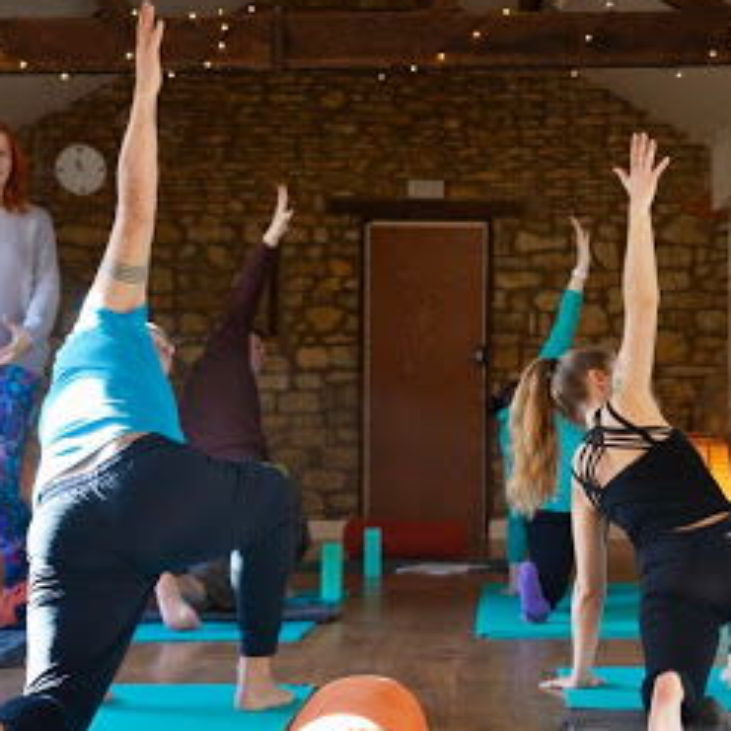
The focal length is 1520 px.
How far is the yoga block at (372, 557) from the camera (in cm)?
786.7
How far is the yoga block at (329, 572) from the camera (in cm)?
659.0
